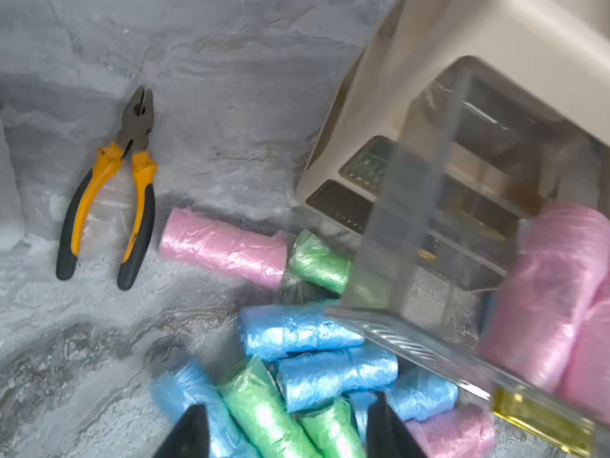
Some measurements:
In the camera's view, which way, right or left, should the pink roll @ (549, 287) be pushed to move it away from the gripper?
right
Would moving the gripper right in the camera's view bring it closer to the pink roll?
yes
